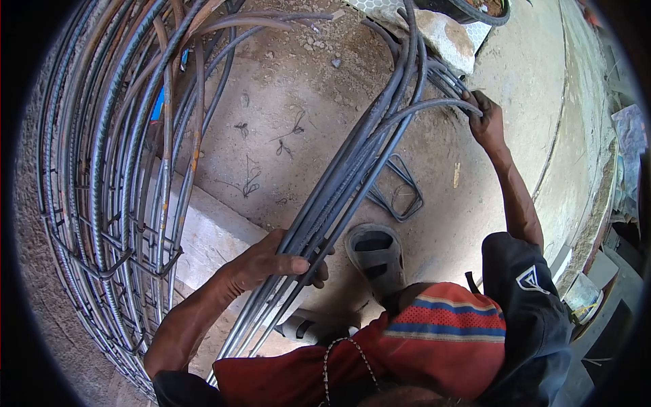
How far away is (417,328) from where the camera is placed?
0.120m

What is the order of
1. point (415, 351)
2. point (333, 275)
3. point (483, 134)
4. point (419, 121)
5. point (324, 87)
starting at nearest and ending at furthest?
point (415, 351)
point (483, 134)
point (324, 87)
point (419, 121)
point (333, 275)

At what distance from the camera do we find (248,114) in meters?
0.341

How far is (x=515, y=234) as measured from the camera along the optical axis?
0.824ft

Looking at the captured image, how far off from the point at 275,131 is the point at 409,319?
0.354 meters

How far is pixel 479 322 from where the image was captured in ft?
0.353

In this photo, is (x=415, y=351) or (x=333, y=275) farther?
(x=333, y=275)

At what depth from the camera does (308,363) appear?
24.0 cm

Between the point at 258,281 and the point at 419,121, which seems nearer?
the point at 258,281

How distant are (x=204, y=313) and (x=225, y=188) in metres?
0.261

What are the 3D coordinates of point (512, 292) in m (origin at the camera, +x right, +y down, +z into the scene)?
(0.180, 0.092, 0.137)

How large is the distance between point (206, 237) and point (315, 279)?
0.216 metres

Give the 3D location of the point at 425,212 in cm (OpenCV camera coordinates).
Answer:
(21.2, 2.4, 45.0)

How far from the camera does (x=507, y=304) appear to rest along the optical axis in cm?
12.7

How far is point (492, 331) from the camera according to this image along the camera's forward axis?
0.097 m

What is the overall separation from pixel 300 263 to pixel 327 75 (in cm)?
32.4

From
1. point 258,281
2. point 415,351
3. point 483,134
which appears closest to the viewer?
point 415,351

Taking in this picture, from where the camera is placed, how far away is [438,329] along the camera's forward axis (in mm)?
114

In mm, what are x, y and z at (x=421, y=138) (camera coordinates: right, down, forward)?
(181, -131, 393)

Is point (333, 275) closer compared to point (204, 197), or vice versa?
point (204, 197)

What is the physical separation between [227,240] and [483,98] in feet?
1.640

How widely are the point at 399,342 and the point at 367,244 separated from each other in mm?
322

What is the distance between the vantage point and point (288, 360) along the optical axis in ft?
0.764
